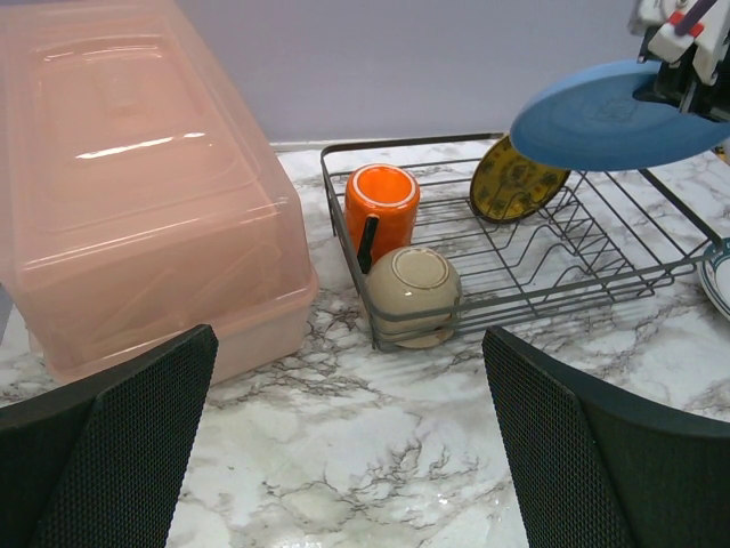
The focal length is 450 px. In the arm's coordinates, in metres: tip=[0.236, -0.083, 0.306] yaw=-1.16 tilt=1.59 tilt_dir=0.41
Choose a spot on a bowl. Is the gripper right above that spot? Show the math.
Bowl: at (412, 280)
Where the gripper would land: (334, 532)
Gap right in the picture ≈ 0.066 m
Gap up in the picture ≈ 0.204 m
Picture right, in the arm's axes = (cos(yaw), sin(yaw)) = (cos(-1.16), sin(-1.16)) = (0.399, -0.917)
Picture up, in the arm's axes = (-sin(yaw), cos(yaw)) = (0.917, 0.399)
Move = gap right * picture right + gap up * picture up = 0.066 * (0.399, -0.917) + 0.204 * (0.917, 0.399) = (0.213, 0.021) m
Target = tip + move = (0.236, -0.083) + (0.213, 0.021) = (0.449, -0.062) m
Length of the move = sqrt(0.213^2 + 0.021^2) = 0.214 m
Lined up (within 0.02 m)? 0.214 >= 0.02, so no
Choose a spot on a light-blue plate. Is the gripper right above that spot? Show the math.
Light-blue plate: at (586, 125)
Where the gripper would land: (334, 532)
Gap right in the picture ≈ 0.232 m
Gap up in the picture ≈ 0.320 m
Picture right, in the arm's axes = (cos(yaw), sin(yaw)) = (cos(-1.16), sin(-1.16)) = (0.399, -0.917)
Picture up, in the arm's axes = (-sin(yaw), cos(yaw)) = (0.917, 0.399)
Move = gap right * picture right + gap up * picture up = 0.232 * (0.399, -0.917) + 0.320 * (0.917, 0.399) = (0.386, -0.085) m
Target = tip + move = (0.236, -0.083) + (0.386, -0.085) = (0.622, -0.168) m
Length of the move = sqrt(0.386^2 + (-0.085)^2) = 0.395 m
Lined up (within 0.02 m)? 0.395 >= 0.02, so no
